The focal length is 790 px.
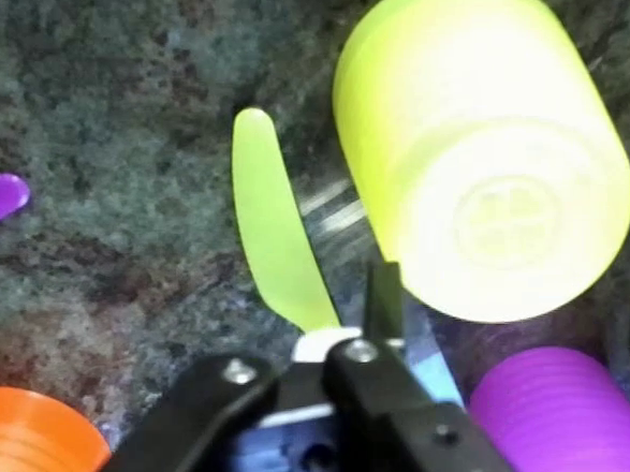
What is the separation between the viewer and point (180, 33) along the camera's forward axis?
0.234 metres

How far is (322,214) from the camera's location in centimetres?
26.2

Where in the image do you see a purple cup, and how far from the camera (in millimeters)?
(570, 416), 242 millimeters

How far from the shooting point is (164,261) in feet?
0.890

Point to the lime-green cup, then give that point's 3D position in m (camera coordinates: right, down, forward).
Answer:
[481, 130], at (0.034, -0.022, 0.158)

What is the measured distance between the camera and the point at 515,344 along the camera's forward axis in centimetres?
28.6

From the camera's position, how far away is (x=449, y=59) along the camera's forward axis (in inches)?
7.00

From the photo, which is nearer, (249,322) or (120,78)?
(120,78)

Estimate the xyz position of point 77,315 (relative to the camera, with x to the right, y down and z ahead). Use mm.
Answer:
(-82, 28, 282)

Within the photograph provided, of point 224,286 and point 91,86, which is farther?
point 224,286

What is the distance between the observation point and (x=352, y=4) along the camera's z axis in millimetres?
229

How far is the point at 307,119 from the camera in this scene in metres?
0.246

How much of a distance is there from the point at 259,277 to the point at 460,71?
0.403 feet

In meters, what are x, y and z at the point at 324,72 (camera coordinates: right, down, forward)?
(0.003, -0.050, 0.239)

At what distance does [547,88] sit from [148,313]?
169 millimetres

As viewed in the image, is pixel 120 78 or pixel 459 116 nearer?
pixel 459 116

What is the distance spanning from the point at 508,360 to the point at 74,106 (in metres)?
0.172

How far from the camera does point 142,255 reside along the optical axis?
27.0cm
